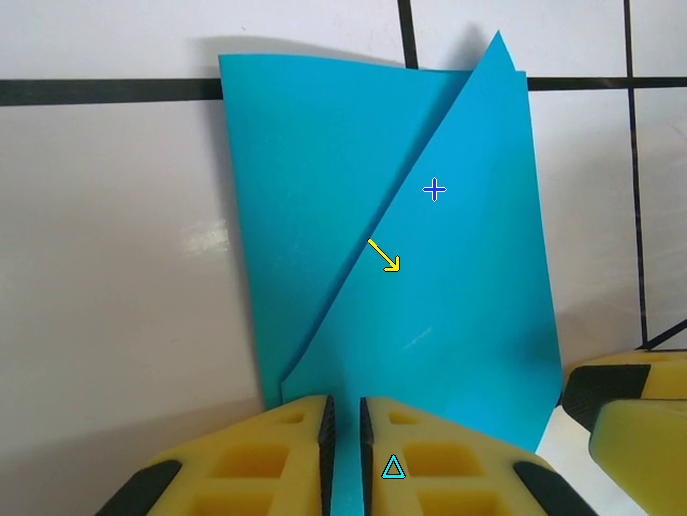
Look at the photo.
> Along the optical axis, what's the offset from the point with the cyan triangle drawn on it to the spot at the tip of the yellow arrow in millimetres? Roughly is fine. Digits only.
40
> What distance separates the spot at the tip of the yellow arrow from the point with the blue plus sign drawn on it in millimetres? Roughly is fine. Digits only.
23
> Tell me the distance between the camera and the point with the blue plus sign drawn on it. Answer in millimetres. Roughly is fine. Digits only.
107
